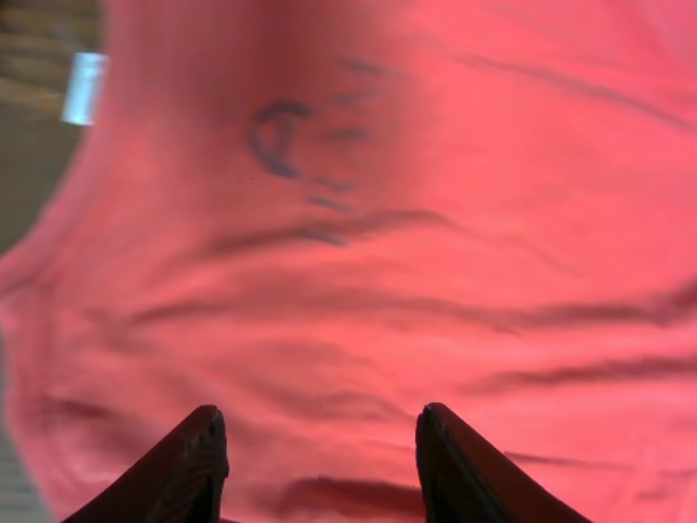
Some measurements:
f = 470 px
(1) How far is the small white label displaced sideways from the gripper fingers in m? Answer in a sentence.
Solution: The left-right offset of the small white label with respect to the end effector is 0.107 m to the left.
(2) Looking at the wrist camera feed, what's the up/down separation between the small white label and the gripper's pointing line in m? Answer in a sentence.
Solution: In the gripper's frame, the small white label sits relative to its pointing line, up or down, at 0.050 m up.
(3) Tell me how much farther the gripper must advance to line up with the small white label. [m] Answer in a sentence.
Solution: The forward distance from the fingertips along the gripper's axis to the small white label is 0.154 m.
